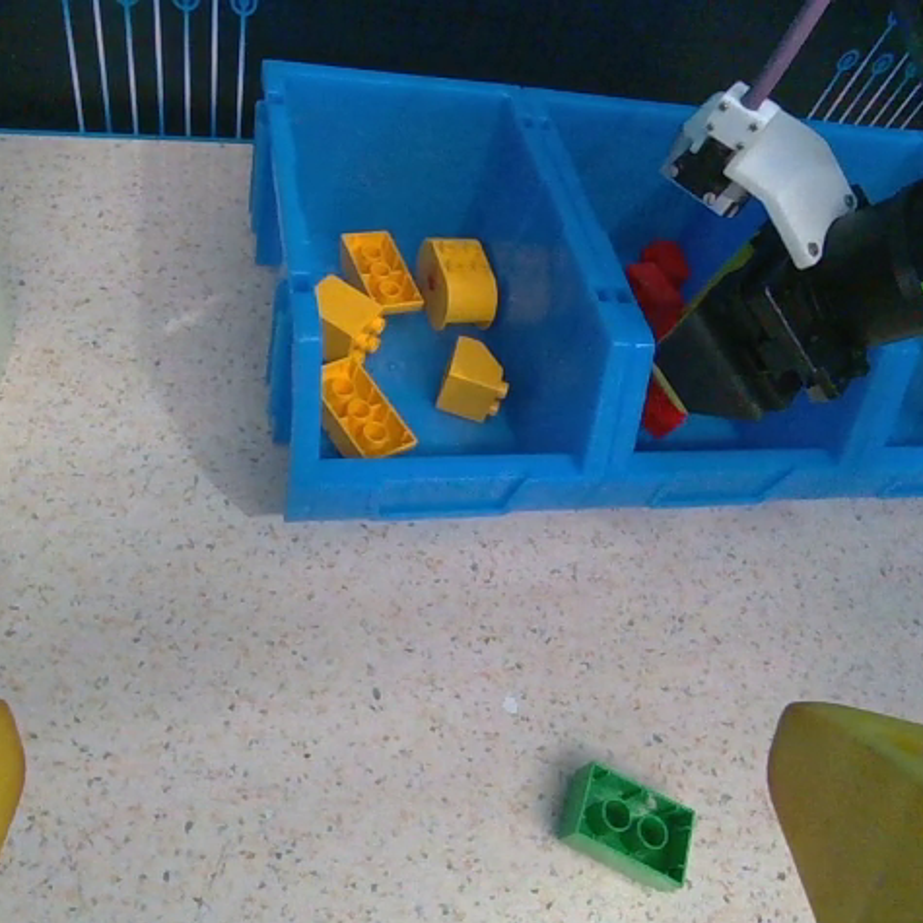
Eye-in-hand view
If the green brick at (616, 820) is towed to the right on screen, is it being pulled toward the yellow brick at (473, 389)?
No
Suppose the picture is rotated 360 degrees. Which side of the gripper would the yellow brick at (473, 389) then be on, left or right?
Right
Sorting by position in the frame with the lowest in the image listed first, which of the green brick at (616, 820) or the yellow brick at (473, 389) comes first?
The green brick
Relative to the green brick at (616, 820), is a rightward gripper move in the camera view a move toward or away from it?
Toward
